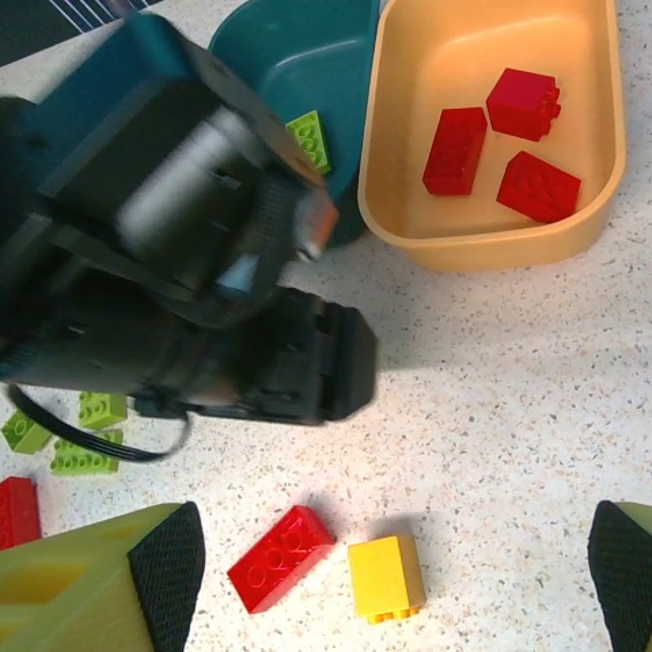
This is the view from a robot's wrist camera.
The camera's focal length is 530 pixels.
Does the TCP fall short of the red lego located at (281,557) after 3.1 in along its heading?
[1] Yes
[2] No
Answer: [1]
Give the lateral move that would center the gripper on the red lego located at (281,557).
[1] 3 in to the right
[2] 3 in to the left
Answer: [2]
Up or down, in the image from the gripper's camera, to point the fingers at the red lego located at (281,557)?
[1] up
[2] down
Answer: [2]
